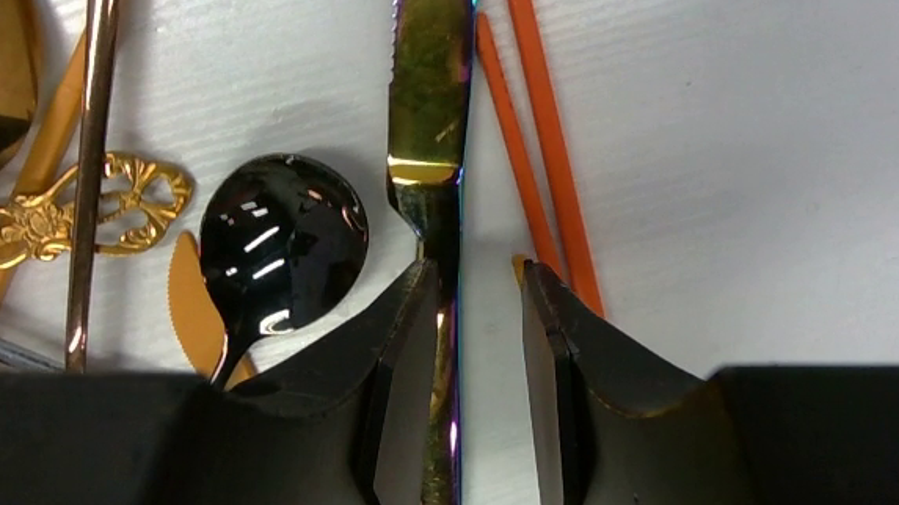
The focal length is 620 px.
Hit the black spoon seen at x=286, y=223 from its right side, as seen in the image: would it move toward the picture's middle? Answer in JSON.
Answer: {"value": "no"}
If a wipe transition reveals the image starting from the right edge, is the gripper revealed after or before the gold spoon seen at x=10, y=25? Answer in JSON.
Answer: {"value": "before"}
Claim one: the black spoon seen at x=286, y=223 sits left of the gold spoon seen at x=10, y=25. Claim two: the black spoon seen at x=286, y=223 sits right of the gold spoon seen at x=10, y=25. Which claim is true, the second claim or the first claim? Answer in JSON.
Answer: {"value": "the second claim"}
Pushing a blind up over this picture from the bottom, which disappears first: the gold spoon seen at x=10, y=25 or the black spoon seen at x=286, y=223? Answer in JSON.
Answer: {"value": "the black spoon"}
